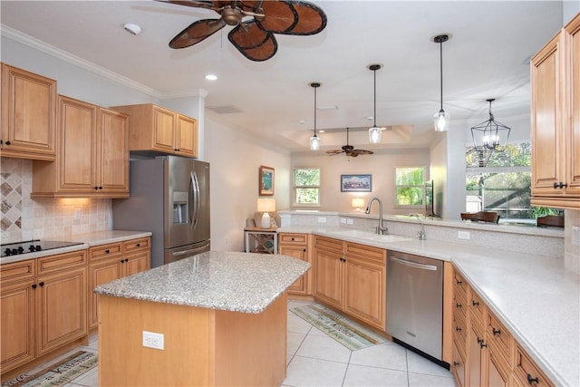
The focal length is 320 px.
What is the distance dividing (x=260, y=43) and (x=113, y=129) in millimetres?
2260

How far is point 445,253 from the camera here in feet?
8.41

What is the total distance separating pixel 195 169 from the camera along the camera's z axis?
12.7 feet

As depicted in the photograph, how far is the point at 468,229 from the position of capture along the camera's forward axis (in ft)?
9.82

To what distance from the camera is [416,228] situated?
348 centimetres

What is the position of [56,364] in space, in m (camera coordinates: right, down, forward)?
(-1.85, 1.35, 2.57)

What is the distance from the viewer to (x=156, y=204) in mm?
3557

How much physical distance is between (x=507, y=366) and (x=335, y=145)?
7.71 metres

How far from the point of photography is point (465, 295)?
206 cm

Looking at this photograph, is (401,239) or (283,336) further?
(401,239)

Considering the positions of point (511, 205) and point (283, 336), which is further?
point (511, 205)

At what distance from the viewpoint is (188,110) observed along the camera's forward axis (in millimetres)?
4371

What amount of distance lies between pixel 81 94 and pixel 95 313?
2.20m

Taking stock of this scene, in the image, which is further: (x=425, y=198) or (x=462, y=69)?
(x=425, y=198)

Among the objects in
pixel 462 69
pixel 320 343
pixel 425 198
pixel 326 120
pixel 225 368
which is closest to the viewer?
pixel 225 368

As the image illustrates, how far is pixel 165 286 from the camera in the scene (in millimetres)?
1582

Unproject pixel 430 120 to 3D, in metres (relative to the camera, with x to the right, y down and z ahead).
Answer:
(2.55, -1.34, 5.91)

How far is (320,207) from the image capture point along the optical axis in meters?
10.0

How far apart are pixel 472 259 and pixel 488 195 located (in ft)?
16.1

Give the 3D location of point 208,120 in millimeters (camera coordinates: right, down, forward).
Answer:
(-1386, -1239, 5547)

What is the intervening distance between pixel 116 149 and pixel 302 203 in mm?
7074

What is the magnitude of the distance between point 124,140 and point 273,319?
2693 mm

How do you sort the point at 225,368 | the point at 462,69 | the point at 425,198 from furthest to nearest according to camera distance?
the point at 425,198, the point at 462,69, the point at 225,368
